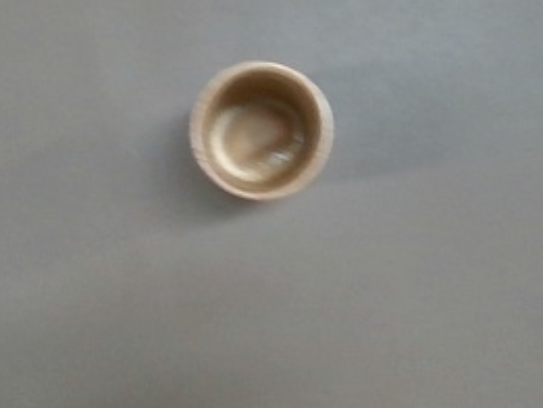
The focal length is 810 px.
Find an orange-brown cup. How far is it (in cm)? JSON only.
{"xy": [261, 123], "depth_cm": 56.3}
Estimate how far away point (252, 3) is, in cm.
58.8
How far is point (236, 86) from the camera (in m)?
0.499
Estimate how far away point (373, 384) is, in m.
0.597
